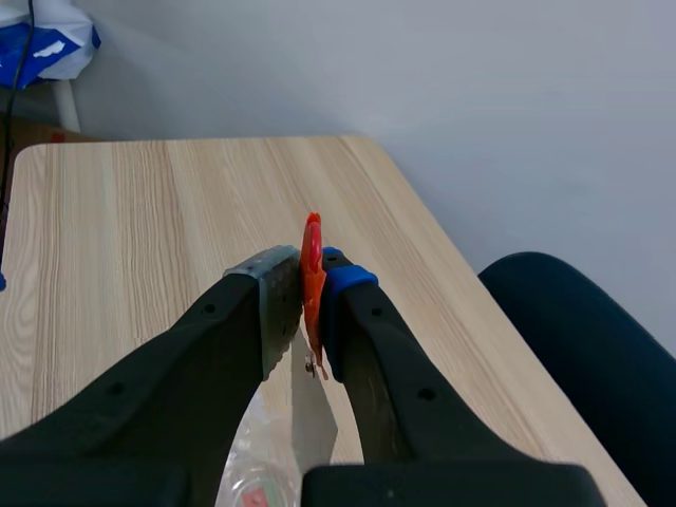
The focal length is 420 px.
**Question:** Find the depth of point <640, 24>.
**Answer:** approx. 60.6 centimeters

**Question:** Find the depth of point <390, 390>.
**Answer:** approx. 6.6 centimeters

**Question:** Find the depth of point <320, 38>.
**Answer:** approx. 71.4 centimeters

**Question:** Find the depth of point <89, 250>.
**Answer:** approx. 49.7 centimeters

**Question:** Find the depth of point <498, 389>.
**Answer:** approx. 49.5 centimeters

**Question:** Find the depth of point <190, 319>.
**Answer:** approx. 8.4 centimeters

